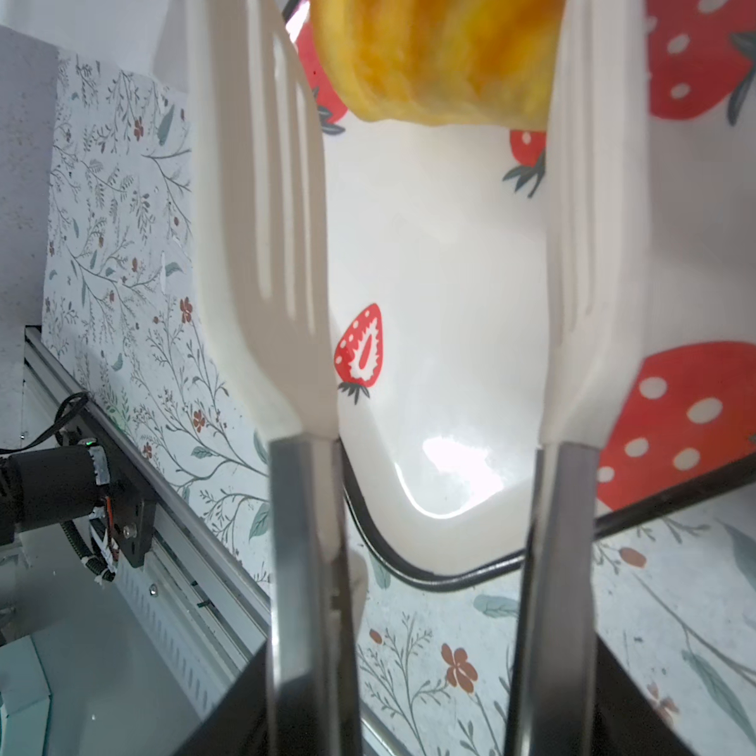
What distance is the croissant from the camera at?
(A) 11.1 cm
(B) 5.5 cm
(A) 11.1 cm
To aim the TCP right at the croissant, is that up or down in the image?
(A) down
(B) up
(B) up
